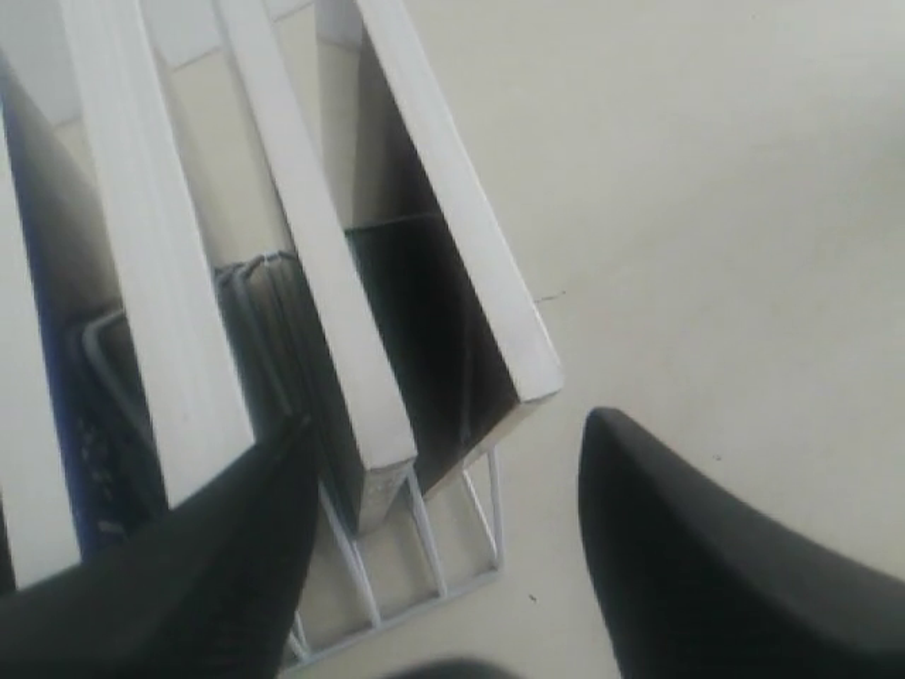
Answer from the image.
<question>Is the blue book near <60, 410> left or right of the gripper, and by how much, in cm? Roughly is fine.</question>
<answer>Left 8 cm</answer>
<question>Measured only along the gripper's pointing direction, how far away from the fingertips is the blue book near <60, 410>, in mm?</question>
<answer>About 20 mm</answer>
